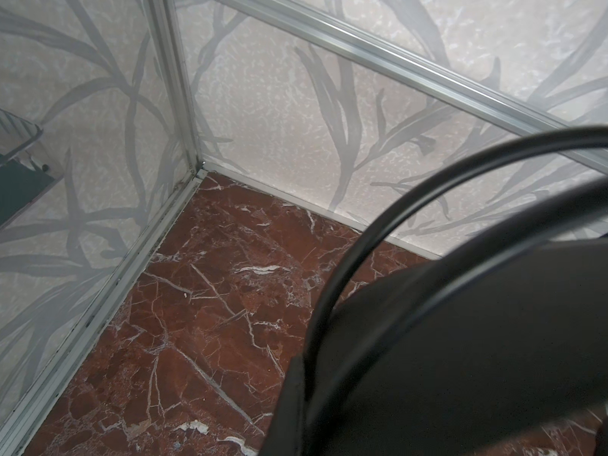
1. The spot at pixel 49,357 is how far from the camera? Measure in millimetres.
482 mm.
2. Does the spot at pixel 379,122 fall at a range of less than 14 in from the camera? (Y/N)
N.
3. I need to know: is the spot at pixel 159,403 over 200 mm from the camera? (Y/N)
Y.
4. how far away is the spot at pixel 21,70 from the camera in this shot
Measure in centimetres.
30.0 cm.
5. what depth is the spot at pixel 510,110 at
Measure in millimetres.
369 mm.
